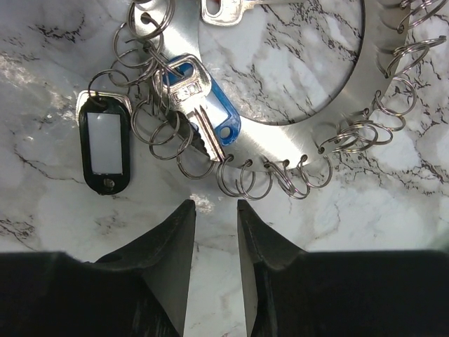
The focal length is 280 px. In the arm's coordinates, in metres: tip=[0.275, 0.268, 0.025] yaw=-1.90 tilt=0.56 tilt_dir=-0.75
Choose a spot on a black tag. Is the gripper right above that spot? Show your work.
Black tag: at (105, 143)
Spot straight below the gripper: (210, 197)
Offset right in the picture: about -0.051 m
Offset up in the picture: about 0.037 m
Picture right, in the arm's axes = (cos(yaw), sin(yaw)) = (cos(-1.90), sin(-1.90)) = (-0.323, -0.946)
Picture up, in the arm's axes = (-sin(yaw), cos(yaw)) = (0.946, -0.323)
Move = offset right * picture right + offset up * picture up = -0.051 * (-0.323, -0.946) + 0.037 * (0.946, -0.323) = (0.051, 0.036) m
Goal = tip + move = (0.275, 0.268) + (0.051, 0.036) = (0.326, 0.304) m
Length of the move = sqrt(0.051^2 + 0.036^2) = 0.062 m
Lined up (within 0.02 m)? 0.062 >= 0.02, so no
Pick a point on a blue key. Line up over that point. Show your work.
Blue key: at (210, 105)
Spot straight below the gripper: (210, 197)
Offset right in the picture: about 0.000 m
Offset up in the picture: about 0.054 m
Picture right, in the arm's axes = (cos(yaw), sin(yaw)) = (cos(-1.90), sin(-1.90)) = (-0.323, -0.946)
Picture up, in the arm's axes = (-sin(yaw), cos(yaw)) = (0.946, -0.323)
Move = offset right * picture right + offset up * picture up = 0.000 * (-0.323, -0.946) + 0.054 * (0.946, -0.323) = (0.051, -0.017) m
Goal = tip + move = (0.275, 0.268) + (0.051, -0.017) = (0.326, 0.251) m
Length of the move = sqrt(0.051^2 + (-0.017)^2) = 0.054 m
Lined up before the move (within 0.02 m)? 0.054 >= 0.02, so no
